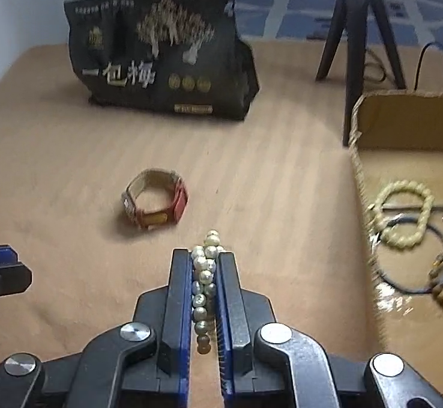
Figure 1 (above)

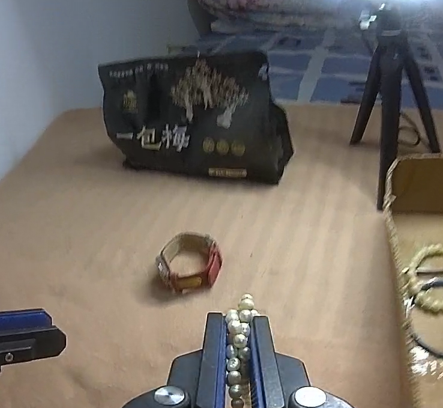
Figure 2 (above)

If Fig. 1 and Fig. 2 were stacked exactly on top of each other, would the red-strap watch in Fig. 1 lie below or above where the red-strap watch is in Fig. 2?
above

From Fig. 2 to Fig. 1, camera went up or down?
down

